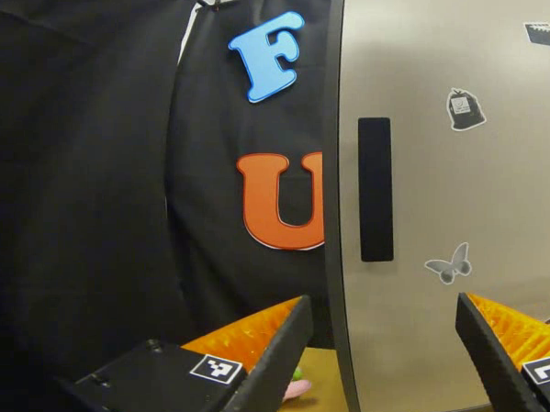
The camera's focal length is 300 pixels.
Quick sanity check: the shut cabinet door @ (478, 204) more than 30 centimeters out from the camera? No
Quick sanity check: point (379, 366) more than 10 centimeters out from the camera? Yes
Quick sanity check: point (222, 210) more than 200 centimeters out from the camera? No
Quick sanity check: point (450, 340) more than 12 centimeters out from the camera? Yes
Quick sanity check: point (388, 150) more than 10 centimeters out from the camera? Yes
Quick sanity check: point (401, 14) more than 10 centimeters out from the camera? Yes
